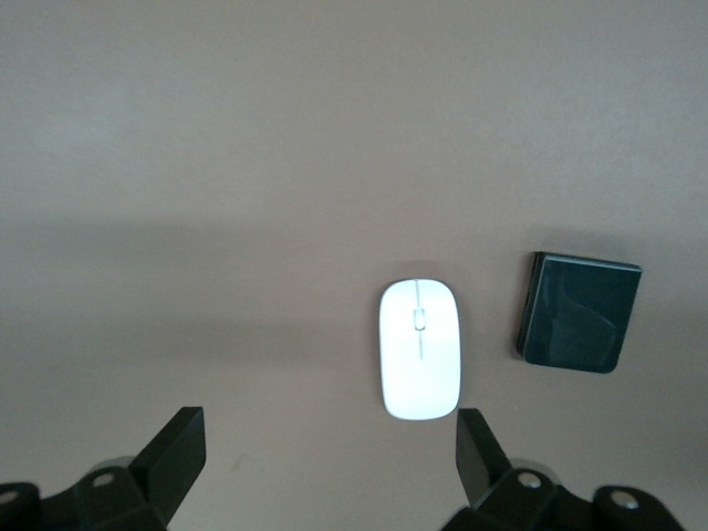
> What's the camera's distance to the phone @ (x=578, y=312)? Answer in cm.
Approx. 31.6 centimetres.
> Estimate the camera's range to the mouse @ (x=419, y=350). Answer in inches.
Approx. 12.3 inches.
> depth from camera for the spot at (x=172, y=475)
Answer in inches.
Approx. 4.9 inches.
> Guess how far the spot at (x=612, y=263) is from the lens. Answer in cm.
Approx. 31.0 centimetres.
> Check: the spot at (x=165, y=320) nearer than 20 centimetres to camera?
No.
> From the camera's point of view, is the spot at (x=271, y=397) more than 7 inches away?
Yes.
